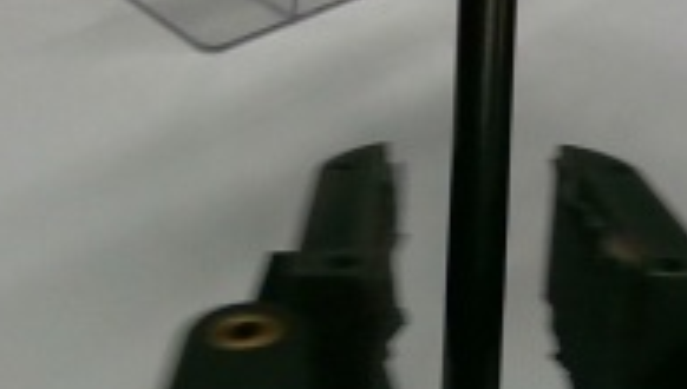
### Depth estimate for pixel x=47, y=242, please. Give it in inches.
About 8.6in

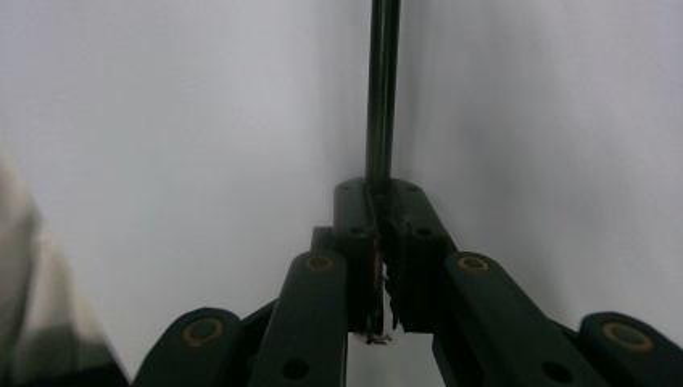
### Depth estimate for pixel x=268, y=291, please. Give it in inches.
About 5.1in

